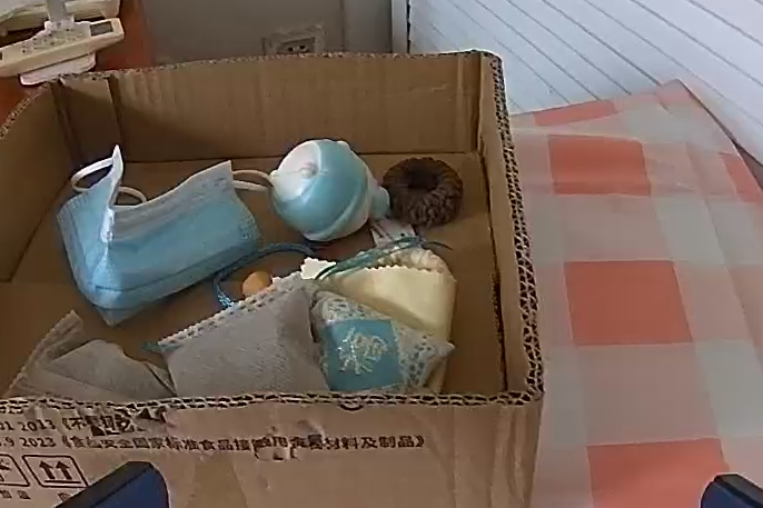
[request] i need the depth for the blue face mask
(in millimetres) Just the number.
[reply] 337
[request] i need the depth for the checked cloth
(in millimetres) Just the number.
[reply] 382
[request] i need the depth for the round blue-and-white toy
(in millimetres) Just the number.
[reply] 360
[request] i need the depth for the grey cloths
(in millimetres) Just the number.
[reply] 300
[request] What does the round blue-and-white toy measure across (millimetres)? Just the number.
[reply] 44
